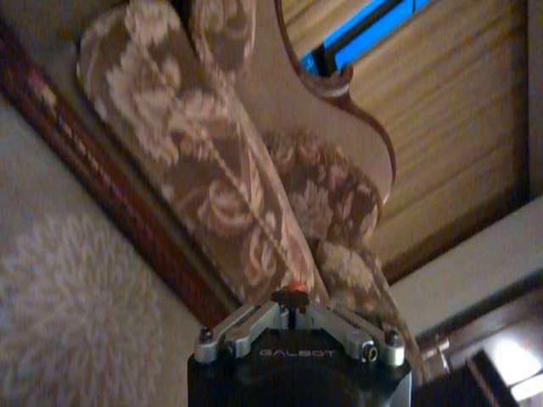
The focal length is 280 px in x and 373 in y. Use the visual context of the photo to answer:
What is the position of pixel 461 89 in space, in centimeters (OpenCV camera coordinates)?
(158.5, -74.8, 233.1)

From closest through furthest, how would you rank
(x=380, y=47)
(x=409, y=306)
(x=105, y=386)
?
(x=105, y=386), (x=380, y=47), (x=409, y=306)

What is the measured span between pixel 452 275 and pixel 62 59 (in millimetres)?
2798

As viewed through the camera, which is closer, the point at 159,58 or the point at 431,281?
the point at 159,58

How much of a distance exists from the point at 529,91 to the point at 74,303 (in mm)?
3326

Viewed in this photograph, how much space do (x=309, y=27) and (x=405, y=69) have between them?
2.814ft

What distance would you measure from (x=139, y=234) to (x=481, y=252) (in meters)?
2.701

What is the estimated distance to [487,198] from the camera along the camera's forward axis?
9.254 feet

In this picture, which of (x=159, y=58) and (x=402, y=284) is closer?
(x=159, y=58)

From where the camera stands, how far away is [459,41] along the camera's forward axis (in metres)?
2.168

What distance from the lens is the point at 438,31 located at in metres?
2.118

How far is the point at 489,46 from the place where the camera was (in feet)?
7.261

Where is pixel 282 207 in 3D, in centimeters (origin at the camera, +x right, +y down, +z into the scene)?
(2.4, 0.2, 91.7)

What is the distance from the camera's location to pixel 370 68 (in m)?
2.153

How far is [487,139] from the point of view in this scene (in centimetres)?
255.5

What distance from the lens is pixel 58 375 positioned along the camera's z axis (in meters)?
0.583

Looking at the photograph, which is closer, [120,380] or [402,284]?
[120,380]

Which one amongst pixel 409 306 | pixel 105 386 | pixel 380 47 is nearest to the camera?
pixel 105 386

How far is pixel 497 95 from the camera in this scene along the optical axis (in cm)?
239.3

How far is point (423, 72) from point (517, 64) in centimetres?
82.6

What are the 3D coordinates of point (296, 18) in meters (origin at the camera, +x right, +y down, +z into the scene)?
(0.145, -0.981, 1.907)

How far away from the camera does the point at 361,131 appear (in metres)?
1.753

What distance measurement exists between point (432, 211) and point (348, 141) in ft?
5.359
